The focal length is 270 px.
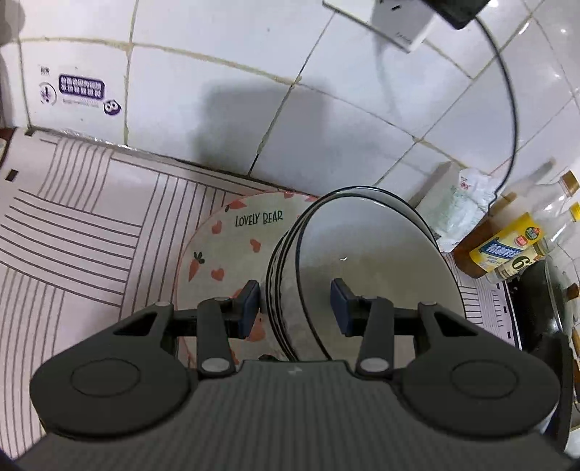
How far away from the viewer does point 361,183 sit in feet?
1.06

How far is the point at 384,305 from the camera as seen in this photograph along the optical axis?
0.09 meters

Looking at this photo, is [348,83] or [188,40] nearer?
[188,40]

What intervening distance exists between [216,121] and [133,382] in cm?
24.1

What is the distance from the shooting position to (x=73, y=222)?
18.4 cm

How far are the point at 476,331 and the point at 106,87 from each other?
0.31 m

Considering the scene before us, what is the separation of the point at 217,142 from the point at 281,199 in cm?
9.5

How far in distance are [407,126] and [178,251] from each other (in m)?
0.26

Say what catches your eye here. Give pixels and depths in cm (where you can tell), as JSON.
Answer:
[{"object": "dark wok", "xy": [544, 300]}, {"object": "striped cloth", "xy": [73, 232], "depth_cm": 18.1}, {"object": "carrot-and-heart patterned plate", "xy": [232, 246], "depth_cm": 21.3}]

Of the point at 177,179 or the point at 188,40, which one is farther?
the point at 177,179

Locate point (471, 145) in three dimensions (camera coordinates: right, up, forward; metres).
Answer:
(0.214, 0.099, 0.263)

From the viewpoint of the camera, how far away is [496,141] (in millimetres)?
254

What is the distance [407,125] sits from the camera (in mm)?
248

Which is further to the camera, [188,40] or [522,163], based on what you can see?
[522,163]

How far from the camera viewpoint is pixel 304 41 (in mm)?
177

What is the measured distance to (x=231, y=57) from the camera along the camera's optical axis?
18.6cm

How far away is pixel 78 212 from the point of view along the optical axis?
0.19m

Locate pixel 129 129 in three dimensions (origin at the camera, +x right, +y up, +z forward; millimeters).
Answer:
(-172, 103, 232)
